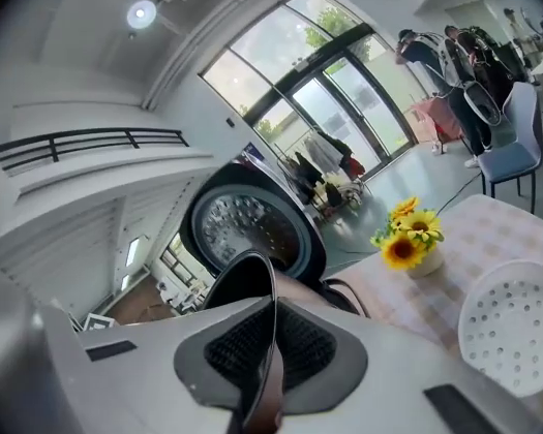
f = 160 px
Point (357, 150) has a depth from the camera of 276cm.
Straight-line distance, point (222, 162) to point (178, 304): 400cm.
In the real scene, point (263, 245) and point (342, 193) are separated by 269cm, point to point.
The estimated depth of point (178, 304) from the camera is 371cm.
